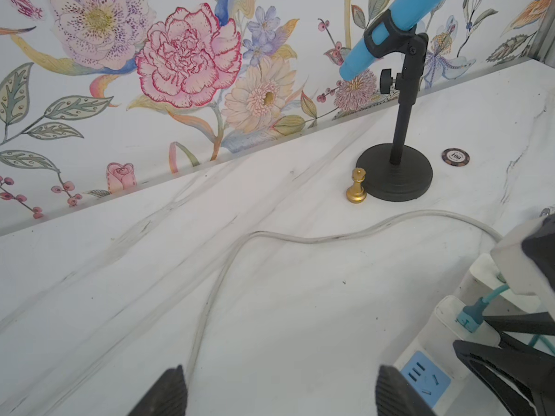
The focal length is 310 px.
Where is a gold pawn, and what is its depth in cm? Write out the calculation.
Position in the image: (356, 195)
Edge pixels: (356, 167), (356, 203)
Apparent size = 203 - 167 = 36 px
True size ≈ 4.8 cm
Depth = focal length * true size / apparent size = 310 * 4.8 / 36 = 41.3 cm
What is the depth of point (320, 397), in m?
0.301
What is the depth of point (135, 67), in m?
0.437
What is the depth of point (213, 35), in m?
0.451
